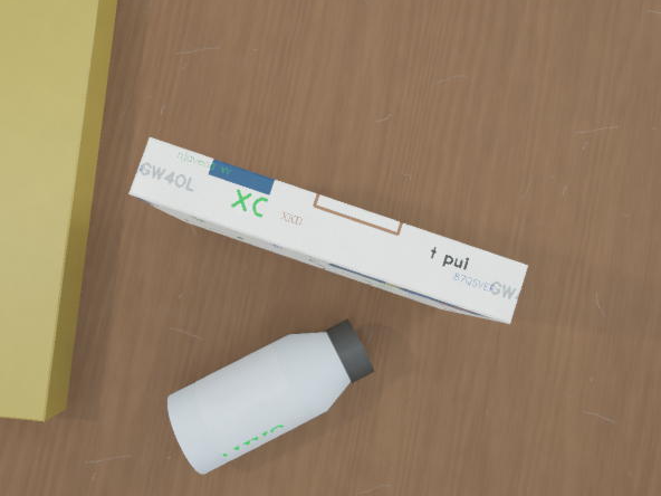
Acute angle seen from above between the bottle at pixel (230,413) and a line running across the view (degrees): 27
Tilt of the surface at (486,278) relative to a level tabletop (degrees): 0
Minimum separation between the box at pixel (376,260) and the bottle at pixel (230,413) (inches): 0.8
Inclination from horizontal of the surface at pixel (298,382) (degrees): 1
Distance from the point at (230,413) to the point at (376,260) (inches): 4.7
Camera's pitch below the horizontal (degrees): 86
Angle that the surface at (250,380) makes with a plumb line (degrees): 57
